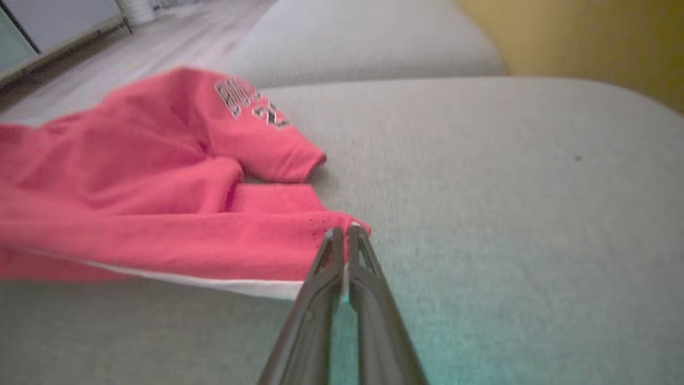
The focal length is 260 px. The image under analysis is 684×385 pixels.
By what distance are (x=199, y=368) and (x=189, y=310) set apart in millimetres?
30

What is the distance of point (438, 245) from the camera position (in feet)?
0.492

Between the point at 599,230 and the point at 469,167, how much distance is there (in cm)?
8.4

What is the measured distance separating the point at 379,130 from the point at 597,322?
0.614ft

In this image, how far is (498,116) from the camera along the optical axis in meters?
0.235

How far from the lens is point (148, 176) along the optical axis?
0.156 m

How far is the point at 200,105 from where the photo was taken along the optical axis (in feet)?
0.587

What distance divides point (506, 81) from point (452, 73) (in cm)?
15.6

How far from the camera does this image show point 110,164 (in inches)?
5.95

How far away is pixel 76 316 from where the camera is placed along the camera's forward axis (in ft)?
0.456

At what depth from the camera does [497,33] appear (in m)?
0.517

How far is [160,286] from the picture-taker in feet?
0.477

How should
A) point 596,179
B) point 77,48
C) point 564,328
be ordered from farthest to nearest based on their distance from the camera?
point 77,48 → point 596,179 → point 564,328

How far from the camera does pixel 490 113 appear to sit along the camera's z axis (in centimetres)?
24.1

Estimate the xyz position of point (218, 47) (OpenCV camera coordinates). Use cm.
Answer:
(-81.5, -109.6, 169.8)

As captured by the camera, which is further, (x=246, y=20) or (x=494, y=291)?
(x=246, y=20)

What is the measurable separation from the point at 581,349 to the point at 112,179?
0.259 meters

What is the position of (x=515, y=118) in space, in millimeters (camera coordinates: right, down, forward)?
(156, -85, 233)

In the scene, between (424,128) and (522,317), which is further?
(424,128)

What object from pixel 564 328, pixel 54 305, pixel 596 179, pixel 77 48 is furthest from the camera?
pixel 77 48

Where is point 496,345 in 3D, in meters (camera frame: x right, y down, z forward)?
(0.070, 0.060, 0.118)

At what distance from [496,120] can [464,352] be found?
202 millimetres

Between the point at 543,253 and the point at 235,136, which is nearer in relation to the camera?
the point at 543,253
